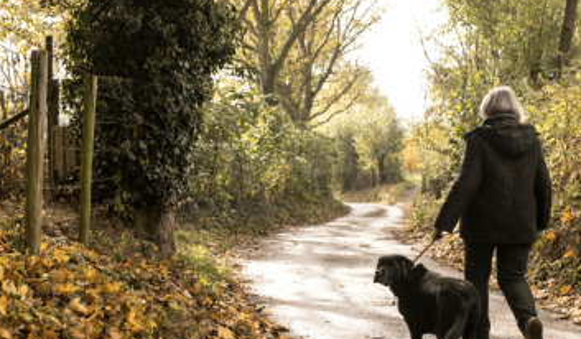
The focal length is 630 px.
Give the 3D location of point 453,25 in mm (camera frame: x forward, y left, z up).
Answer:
(21678, -5695, 5025)

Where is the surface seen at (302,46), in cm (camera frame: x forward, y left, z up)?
(3142, -60, 609)

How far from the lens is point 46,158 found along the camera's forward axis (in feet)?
26.5

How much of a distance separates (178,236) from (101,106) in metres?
3.89

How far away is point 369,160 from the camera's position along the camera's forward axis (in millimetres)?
52011

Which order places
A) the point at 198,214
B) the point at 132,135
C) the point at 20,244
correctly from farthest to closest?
the point at 198,214, the point at 132,135, the point at 20,244

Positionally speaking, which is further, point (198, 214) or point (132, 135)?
point (198, 214)

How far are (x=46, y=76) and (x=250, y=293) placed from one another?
3919mm

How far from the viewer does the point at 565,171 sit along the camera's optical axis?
10050 millimetres

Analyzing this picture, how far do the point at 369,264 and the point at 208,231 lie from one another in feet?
15.6

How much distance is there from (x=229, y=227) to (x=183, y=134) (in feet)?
24.1

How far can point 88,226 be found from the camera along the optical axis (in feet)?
23.3

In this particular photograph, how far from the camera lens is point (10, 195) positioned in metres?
8.51

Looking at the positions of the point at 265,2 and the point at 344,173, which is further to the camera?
the point at 344,173

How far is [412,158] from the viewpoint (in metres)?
59.6

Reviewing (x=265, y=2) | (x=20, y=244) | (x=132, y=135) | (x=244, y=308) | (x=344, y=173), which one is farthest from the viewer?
(x=344, y=173)

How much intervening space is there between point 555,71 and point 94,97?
11.3 metres

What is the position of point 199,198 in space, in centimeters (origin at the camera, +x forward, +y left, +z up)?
(1580, 224, -72)

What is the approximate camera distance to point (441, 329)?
14.3 feet

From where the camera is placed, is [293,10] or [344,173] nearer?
[293,10]

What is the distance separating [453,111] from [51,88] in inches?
498

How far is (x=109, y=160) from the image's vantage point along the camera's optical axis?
28.5 feet

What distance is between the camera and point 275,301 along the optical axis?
7.80 m
